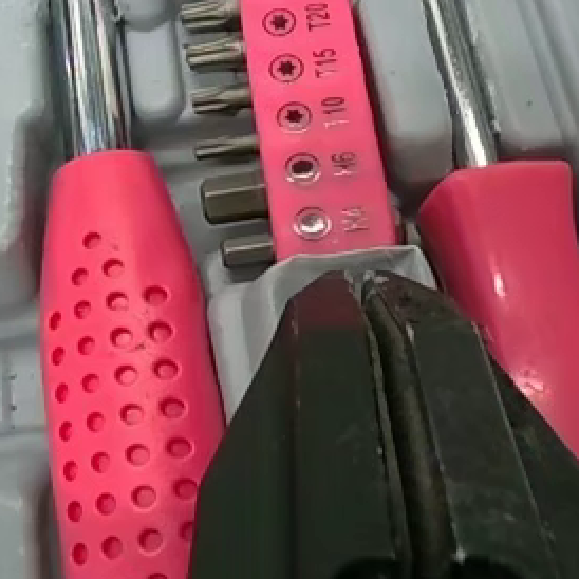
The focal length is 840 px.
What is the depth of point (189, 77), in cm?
12.2
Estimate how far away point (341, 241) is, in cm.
10.8
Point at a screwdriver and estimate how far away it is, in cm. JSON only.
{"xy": [499, 225], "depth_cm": 10.1}
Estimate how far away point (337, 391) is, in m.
0.069
